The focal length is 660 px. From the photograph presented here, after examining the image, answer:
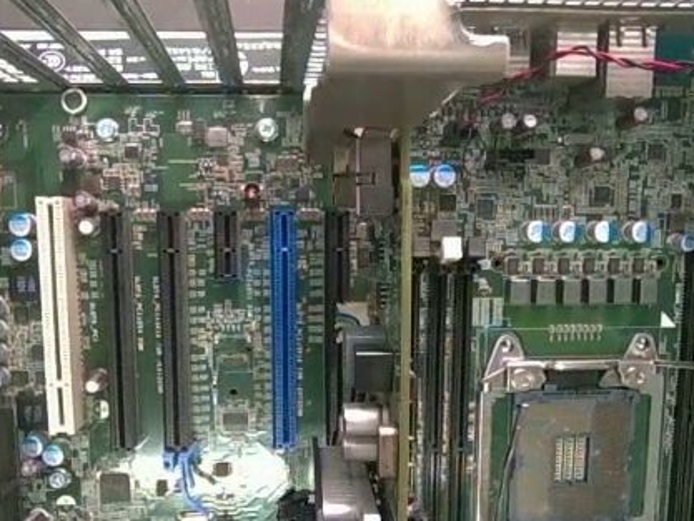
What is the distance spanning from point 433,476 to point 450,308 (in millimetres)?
68

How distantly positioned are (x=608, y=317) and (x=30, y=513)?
0.787 ft

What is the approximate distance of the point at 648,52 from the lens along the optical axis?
230mm

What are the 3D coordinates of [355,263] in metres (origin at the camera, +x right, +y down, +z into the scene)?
(0.003, 0.002, 0.250)

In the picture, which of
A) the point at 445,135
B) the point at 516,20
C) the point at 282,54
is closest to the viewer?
the point at 282,54

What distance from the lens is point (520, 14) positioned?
22.2cm

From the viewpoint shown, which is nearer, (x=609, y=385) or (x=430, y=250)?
(x=430, y=250)

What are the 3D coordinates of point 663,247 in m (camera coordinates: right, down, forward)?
(0.125, -0.005, 0.265)

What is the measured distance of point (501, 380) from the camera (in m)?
0.26

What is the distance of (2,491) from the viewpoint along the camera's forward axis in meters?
0.22

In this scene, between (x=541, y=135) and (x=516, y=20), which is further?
(x=541, y=135)

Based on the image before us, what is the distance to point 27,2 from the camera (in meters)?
0.15

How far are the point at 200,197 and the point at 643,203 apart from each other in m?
0.17

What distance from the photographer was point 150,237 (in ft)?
0.80

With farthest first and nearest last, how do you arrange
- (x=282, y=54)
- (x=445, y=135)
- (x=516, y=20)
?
(x=445, y=135), (x=516, y=20), (x=282, y=54)

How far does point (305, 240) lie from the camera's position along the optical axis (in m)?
0.25

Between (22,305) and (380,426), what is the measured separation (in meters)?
0.17

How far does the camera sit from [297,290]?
24.8cm

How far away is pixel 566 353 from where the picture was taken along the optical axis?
0.26m

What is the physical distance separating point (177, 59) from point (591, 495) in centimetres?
22.7

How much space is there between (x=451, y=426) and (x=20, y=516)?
0.17m

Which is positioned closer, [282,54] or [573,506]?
[282,54]

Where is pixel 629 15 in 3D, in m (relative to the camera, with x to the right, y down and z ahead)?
(0.092, -0.080, 0.225)
